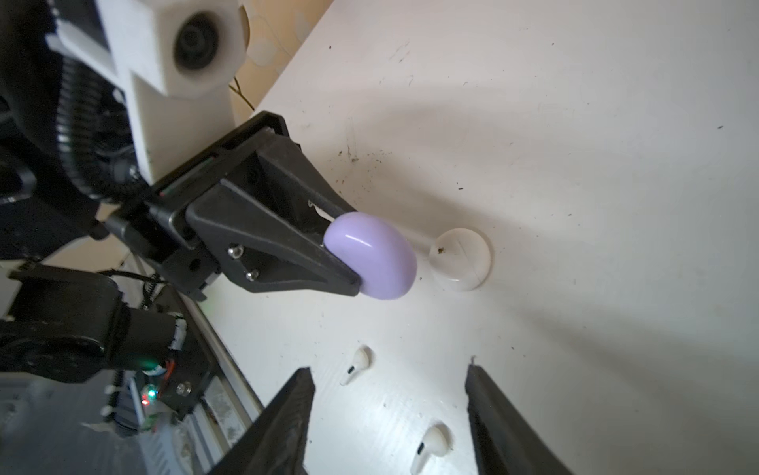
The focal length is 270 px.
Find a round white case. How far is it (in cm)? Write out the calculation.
Pixel: (459, 260)
Endpoints: (448, 230), (474, 289)
Apparent size = sqrt((474 - 448)^2 + (289 - 230)^2) = 64 px
True size ≈ 5.3 cm
Depth = focal length * true size / apparent size = 270 * 5.3 / 64 = 22.4 cm
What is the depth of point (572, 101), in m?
0.246
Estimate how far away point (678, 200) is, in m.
0.182
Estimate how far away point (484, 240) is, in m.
0.228
